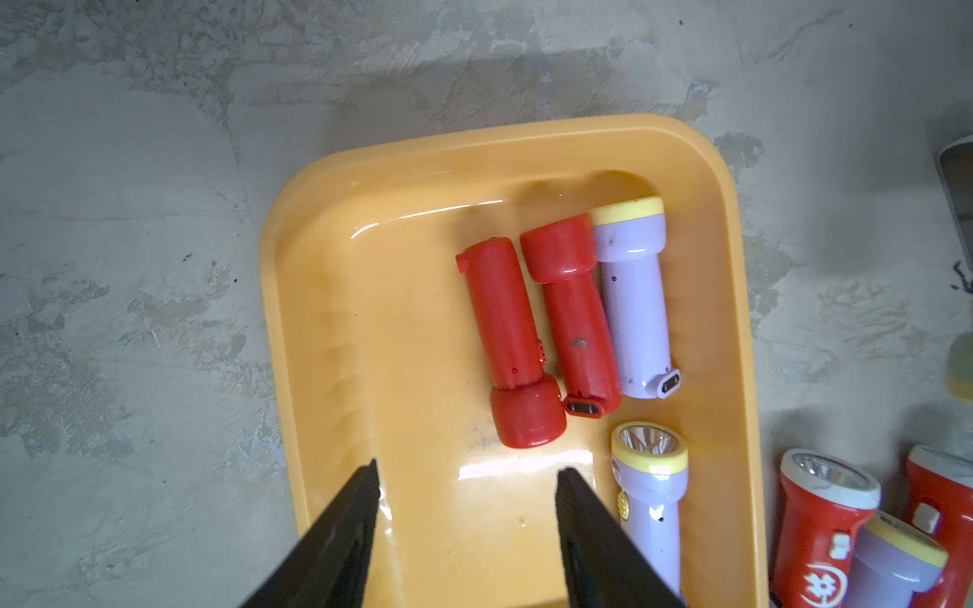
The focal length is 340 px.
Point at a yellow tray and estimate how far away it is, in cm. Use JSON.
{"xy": [380, 359], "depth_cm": 24.0}
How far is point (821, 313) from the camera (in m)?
0.253
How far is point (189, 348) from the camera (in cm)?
23.7
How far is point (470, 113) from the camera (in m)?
0.232
